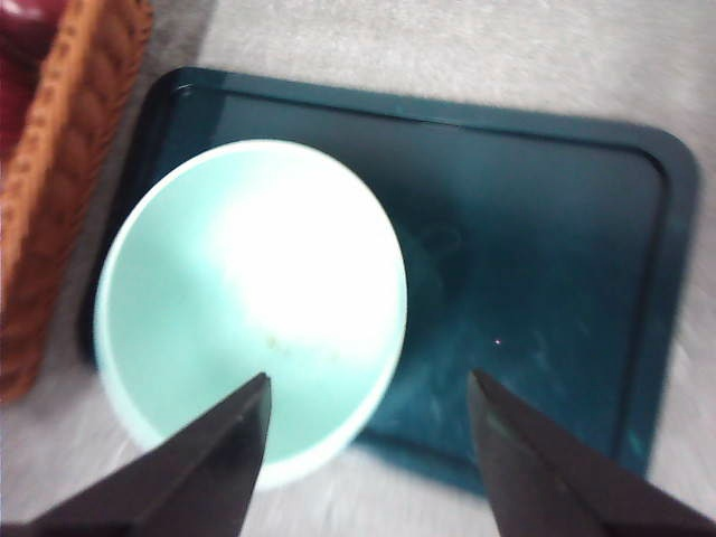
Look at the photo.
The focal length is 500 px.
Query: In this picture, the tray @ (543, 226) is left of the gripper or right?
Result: Right, as far as I can tell.
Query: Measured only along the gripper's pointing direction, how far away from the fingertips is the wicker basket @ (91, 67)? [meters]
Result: About 0.146 meters.
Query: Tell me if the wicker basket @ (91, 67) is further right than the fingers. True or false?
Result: false
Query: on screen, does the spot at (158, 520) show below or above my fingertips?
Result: In the photo, the spot at (158, 520) is below the fingertips.
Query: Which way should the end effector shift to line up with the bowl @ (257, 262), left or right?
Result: Left for the bowl @ (257, 262).
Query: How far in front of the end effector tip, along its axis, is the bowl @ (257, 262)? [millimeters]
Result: Roughly 118 millimeters.
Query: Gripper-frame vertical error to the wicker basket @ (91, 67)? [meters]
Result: Shift 0.073 meters up.
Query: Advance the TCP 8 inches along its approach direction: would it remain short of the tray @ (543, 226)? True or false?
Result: false
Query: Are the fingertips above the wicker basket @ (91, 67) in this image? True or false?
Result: False.
